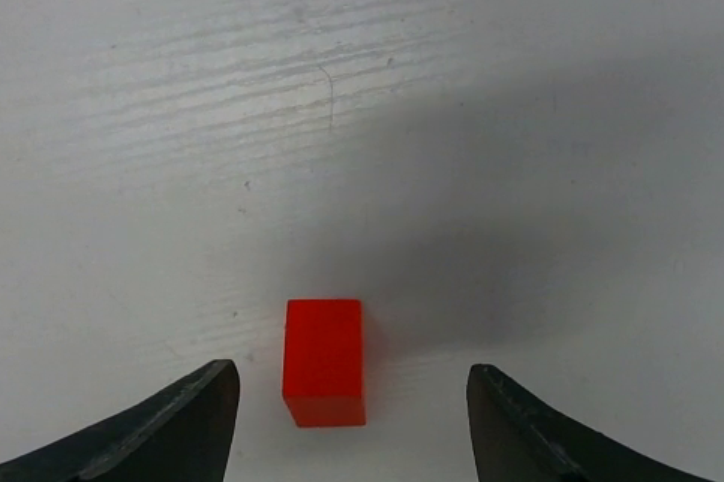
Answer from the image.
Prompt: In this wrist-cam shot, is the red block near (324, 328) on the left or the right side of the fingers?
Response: Left.

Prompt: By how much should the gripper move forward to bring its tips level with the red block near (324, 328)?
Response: Roughly 1.3 in.

